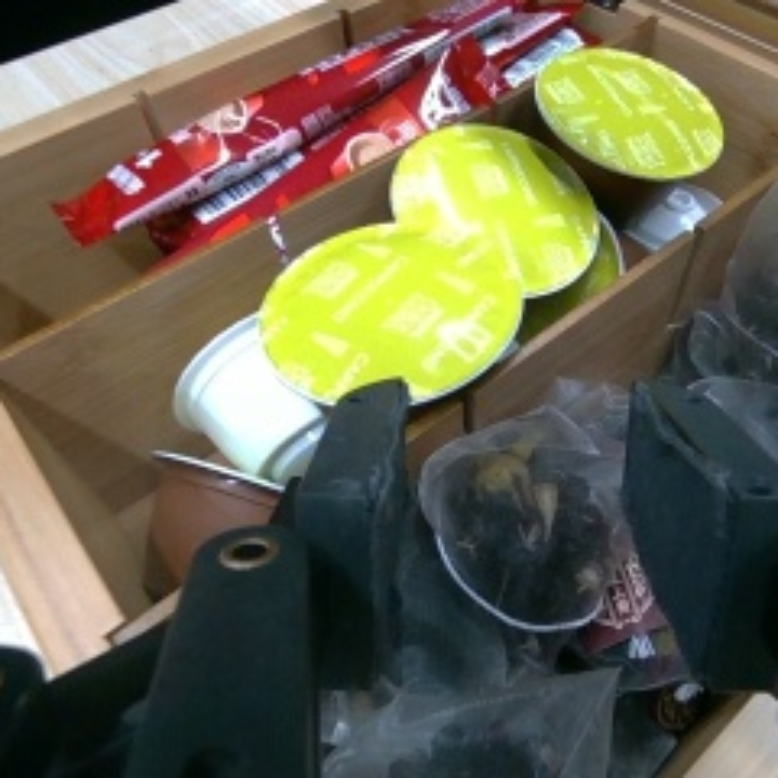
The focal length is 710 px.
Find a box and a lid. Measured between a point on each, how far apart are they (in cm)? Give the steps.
Box: at (50, 335), depth ≈ 14.4 cm
Lid: at (397, 299), depth ≈ 13.9 cm
Difference across the image ≈ 7.2 cm
Depth difference = 14.4 - 13.9 = 0.5 cm
Straight-line distance = sqrt(difference across the image^2 + depth difference^2) = sqrt(7.2^2 + 0.5^2) = 7.2 cm
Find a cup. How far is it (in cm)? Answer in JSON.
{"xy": [235, 400], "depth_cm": 16.0}
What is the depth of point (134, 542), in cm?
18.5
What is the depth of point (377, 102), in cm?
19.2
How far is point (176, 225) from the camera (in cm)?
18.7
